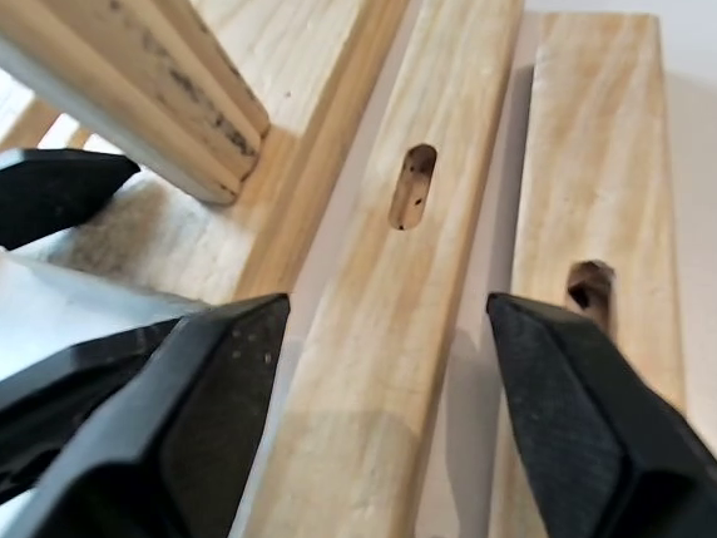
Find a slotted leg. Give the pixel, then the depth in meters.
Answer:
(402, 260), 0.104 meters

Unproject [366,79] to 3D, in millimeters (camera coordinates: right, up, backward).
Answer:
(4, 78, -163)

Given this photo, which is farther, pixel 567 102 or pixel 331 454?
pixel 567 102

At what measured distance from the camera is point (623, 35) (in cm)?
11.7

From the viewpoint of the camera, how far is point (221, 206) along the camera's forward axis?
130 millimetres

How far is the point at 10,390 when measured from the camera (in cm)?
8.8

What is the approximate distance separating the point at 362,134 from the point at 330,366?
10.3 centimetres

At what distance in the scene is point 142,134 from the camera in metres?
0.100

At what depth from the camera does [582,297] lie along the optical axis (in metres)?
0.098

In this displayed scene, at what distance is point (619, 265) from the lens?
0.294ft

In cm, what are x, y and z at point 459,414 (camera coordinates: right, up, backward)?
(2.8, -4.1, -10.3)

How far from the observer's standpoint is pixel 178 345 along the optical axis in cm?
6.6

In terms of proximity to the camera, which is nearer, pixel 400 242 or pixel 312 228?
pixel 400 242

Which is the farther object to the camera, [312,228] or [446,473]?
[312,228]

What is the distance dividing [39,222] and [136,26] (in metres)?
0.093

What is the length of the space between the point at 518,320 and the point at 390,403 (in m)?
0.036

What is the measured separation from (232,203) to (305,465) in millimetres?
84

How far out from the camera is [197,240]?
12.7 cm
